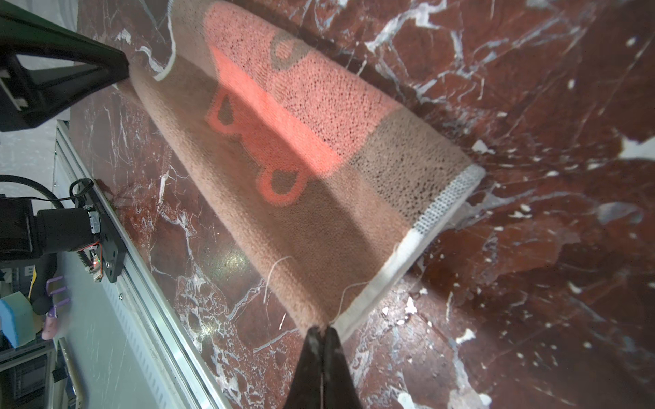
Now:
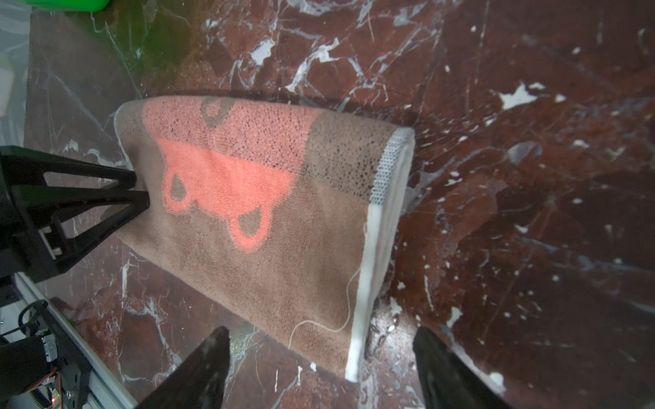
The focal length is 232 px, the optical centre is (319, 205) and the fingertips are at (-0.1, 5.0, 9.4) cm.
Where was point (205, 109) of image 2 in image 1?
[275, 45]
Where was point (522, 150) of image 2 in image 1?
[617, 211]
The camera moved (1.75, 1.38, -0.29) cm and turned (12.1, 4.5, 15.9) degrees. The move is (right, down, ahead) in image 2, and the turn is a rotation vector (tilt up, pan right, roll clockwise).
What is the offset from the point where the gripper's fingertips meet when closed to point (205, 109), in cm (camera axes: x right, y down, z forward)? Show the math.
In image 1: (275, 45)
Lens distortion: small, but non-square pixels can throw off triangulation
Estimated depth ≈ 16.2 cm
Right of the camera ≈ -8.0 cm
Down from the camera ≈ -6.3 cm
From the fingertips = (right, down, depth) - fingertips = (-8.0, -6.3, 16.2) - (-0.1, 5.0, 9.4) = (-7.9, -11.3, 6.8) cm
Would closing now pinch that exact spot? no
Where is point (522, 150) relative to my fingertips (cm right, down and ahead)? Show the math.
In image 1: (617, 211)
Lens distortion: small
With the camera's turn undone = (617, 211) rotated by (-12.1, -4.5, -15.9) degrees = (569, 185)
Disparity in x = 569 - 522 = 47 px
Pixels from centre = 569 - 319 = 250 px
Depth = (focal length * move right - pixels from centre * move ahead) / disparity = (232 * 1.75 - 250 * (-0.29)) / 47 = (406 - (-72.5)) / 47 = 478.5 / 47 = 10.2 cm
Right of the camera = (x - centre x) * depth / focal length = (522 - 319) * 10.2 / 232 = 8.9 cm
Down from the camera = (y - centre y) * depth / focal length = (150 - 205) * 10.2 / 232 = -2.4 cm
From the fingertips = (right, down, depth) - fingertips = (8.9, -2.4, 10.2) - (-0.1, 5.0, 9.4) = (9.0, -7.4, 0.8) cm
Would closing now pinch that exact spot? no
